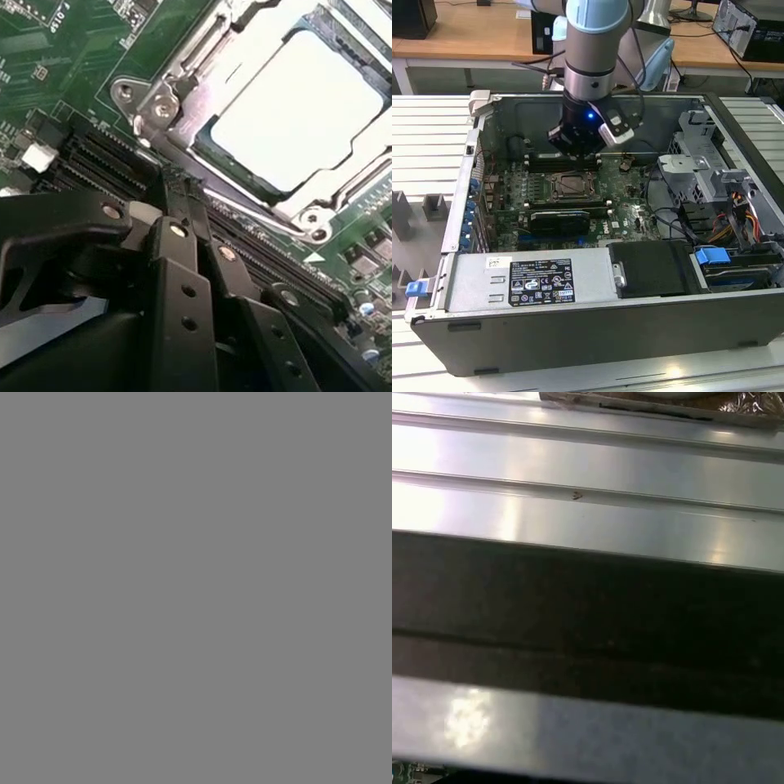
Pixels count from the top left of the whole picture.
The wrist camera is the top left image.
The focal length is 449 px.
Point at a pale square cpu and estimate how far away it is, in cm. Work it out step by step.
Location: (298, 108)
Opposite edges: (252, 172), (348, 63)
Span in the image = sqrt((348 - 252)^2 + (172 - 63)^2) = 145 px
True span: about 4.3 cm
Depth = focal length * true span / span in the image = 449 * 4.3 / 145 = 13.3 cm
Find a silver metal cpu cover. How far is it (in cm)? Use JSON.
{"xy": [179, 64], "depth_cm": 13.5}
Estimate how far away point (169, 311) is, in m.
0.08
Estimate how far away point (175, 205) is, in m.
0.14
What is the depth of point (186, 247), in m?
0.12
